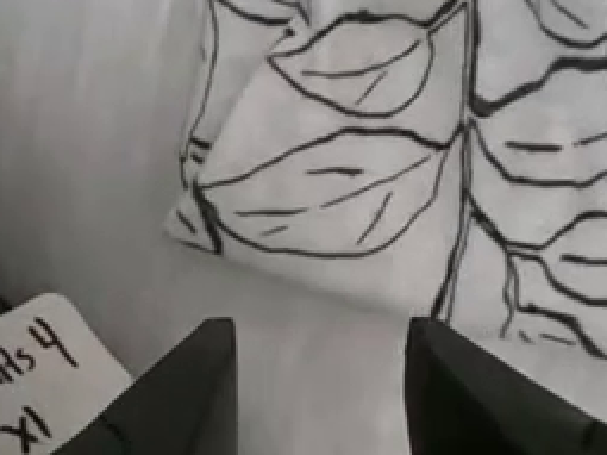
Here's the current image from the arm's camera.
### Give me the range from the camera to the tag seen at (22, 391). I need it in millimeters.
146

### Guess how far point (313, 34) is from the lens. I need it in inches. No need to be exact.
7

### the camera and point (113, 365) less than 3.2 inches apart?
no

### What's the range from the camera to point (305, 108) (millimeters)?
170

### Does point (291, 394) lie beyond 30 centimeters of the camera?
no

